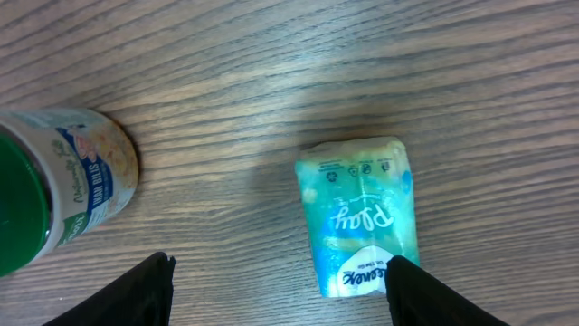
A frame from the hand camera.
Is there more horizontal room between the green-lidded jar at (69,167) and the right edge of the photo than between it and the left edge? Yes
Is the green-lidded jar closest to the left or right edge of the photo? Left
